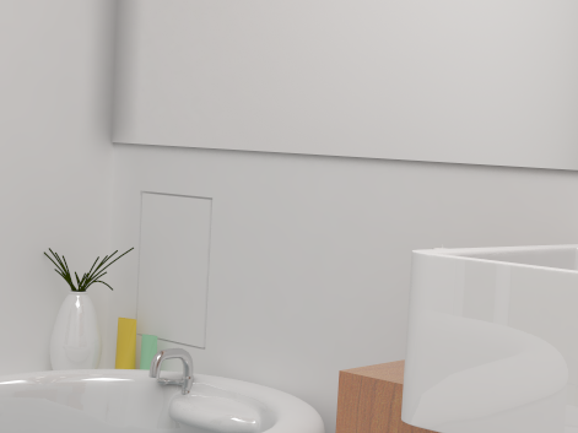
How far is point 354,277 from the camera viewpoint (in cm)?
213

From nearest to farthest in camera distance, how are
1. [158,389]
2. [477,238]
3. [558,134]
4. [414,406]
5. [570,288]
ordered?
[570,288], [414,406], [558,134], [477,238], [158,389]

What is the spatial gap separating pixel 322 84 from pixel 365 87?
11cm

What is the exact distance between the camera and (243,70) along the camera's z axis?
2324 mm

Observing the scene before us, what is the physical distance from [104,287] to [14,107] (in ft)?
1.57

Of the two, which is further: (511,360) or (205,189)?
(205,189)

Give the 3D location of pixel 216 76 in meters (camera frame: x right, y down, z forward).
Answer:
(-0.15, -0.30, 2.38)

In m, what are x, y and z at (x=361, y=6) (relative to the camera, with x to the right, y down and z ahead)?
(0.14, -0.40, 2.11)

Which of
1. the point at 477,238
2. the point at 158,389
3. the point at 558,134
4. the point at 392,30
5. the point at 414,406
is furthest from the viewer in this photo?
the point at 158,389

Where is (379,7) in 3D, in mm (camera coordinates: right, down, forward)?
(173, -395, 2075)

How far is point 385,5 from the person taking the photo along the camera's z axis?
6.77 feet

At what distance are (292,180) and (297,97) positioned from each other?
17 cm

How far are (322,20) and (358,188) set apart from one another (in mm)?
344

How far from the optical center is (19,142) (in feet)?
8.04

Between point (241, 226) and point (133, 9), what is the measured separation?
1.97ft

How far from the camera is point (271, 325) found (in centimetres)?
228

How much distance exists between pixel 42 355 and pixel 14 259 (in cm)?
23

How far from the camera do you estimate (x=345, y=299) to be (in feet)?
7.03

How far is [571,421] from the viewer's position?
1.19 m

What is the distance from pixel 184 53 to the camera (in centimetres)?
245

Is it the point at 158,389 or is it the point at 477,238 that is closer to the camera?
the point at 477,238

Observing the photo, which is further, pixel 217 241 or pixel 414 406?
pixel 217 241

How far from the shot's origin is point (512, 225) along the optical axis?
6.16ft
